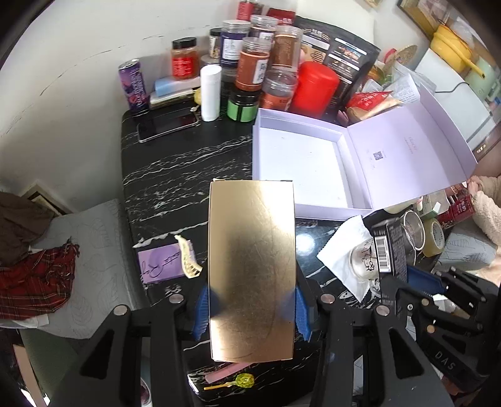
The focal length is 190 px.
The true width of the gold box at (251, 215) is 4 centimetres.
